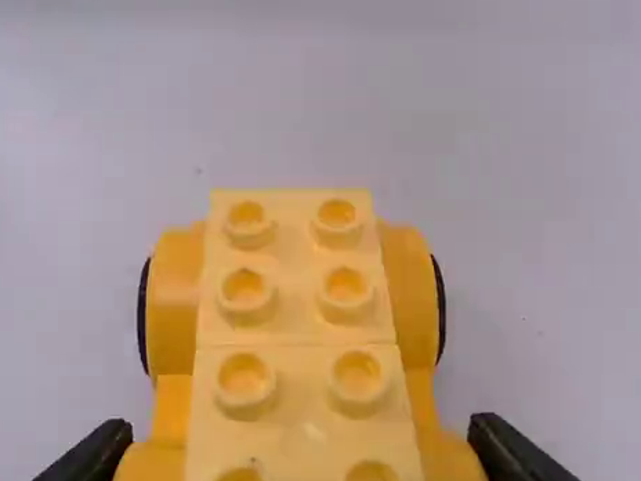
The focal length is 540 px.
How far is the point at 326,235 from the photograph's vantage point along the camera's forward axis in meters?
0.092

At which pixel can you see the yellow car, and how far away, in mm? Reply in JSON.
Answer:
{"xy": [294, 340], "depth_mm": 83}

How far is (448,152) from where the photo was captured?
0.178 meters

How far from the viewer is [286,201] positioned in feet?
0.323

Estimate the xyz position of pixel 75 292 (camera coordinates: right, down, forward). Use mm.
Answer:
(-62, 13, 135)

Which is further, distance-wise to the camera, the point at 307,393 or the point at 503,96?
the point at 503,96

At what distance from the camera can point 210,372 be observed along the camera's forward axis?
0.078 metres

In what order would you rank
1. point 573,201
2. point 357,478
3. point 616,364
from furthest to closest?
point 573,201, point 616,364, point 357,478

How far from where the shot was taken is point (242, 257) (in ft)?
0.298

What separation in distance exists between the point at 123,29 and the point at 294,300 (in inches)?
7.47

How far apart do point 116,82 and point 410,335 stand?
15.8 cm

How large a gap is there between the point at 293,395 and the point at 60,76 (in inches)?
7.00

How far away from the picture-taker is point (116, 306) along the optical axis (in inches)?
5.21

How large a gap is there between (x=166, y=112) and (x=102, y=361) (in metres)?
0.098

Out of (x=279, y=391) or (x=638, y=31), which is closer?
(x=279, y=391)

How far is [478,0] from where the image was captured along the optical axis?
25.5 cm

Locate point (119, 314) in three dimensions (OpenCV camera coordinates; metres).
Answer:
(-0.049, 0.018, 0.131)

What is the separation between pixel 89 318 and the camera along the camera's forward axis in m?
0.130
